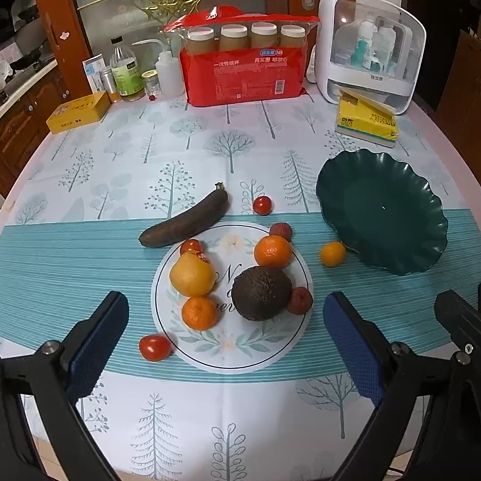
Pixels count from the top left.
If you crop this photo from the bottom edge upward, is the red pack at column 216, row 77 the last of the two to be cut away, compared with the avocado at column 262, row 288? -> yes
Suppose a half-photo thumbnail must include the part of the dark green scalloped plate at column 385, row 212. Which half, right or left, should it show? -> right
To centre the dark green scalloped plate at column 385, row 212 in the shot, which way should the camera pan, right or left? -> right
